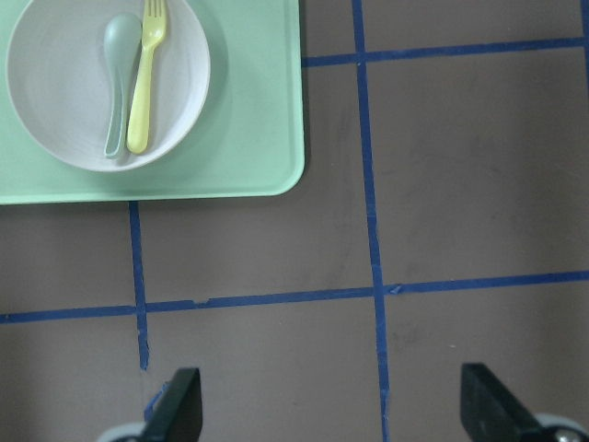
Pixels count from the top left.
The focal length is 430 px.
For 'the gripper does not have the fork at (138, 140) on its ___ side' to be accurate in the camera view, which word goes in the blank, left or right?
right
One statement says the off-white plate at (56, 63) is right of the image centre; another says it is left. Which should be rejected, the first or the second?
the first
